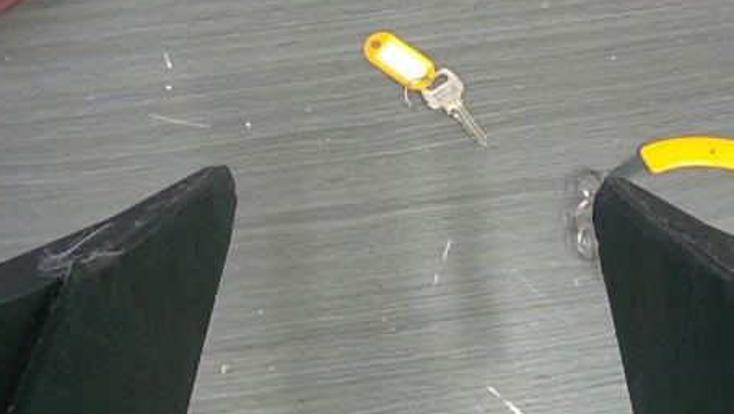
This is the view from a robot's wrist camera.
What is the depth gap between the gripper fingertips and the yellow tag at column 386, row 51, along the approach direction only? Report lengths in metres. Leave out the unit.

0.192

What lateral offset separates the yellow tag at column 386, row 51 from the gripper's fingertips? Report lengths in metres.

left by 0.020

